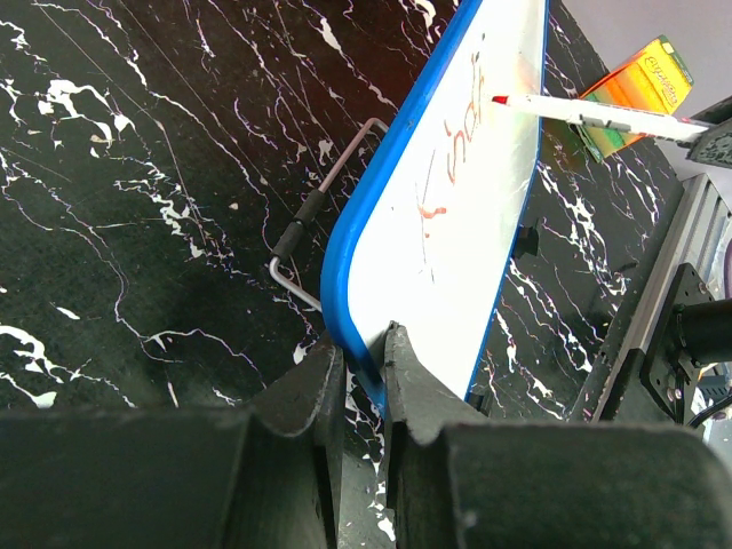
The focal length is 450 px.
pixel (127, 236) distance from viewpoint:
23 cm
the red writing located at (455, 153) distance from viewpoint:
17 cm
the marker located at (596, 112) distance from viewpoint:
19 cm
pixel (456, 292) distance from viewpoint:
22 cm
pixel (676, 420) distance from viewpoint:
43 cm
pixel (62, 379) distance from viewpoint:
20 cm
